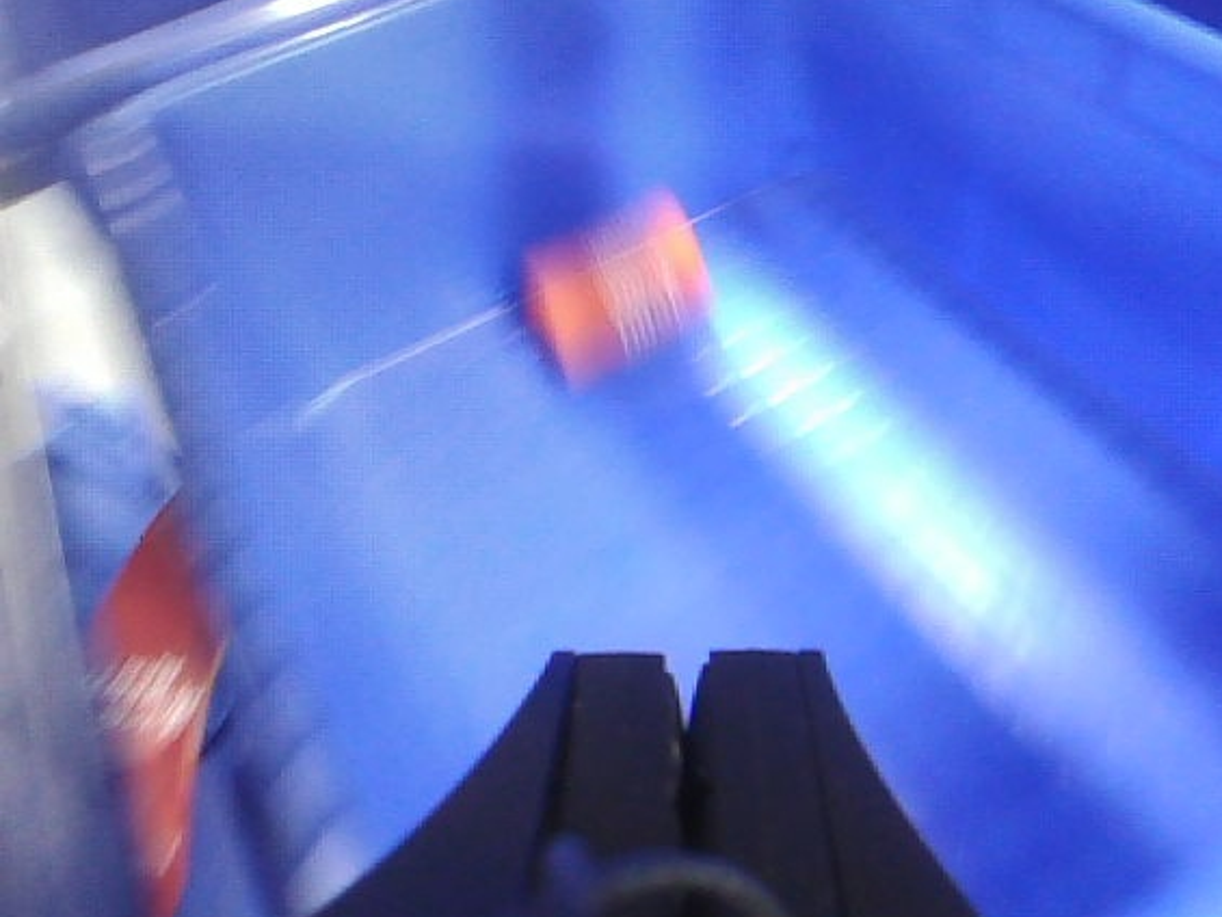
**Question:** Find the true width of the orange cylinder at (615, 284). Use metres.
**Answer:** 0.091 metres.

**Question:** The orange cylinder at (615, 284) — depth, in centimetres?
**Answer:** 48.4 centimetres.

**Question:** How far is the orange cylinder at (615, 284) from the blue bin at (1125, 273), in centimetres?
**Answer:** 21.3 centimetres.

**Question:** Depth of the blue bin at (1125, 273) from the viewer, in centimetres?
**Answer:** 39.5 centimetres.

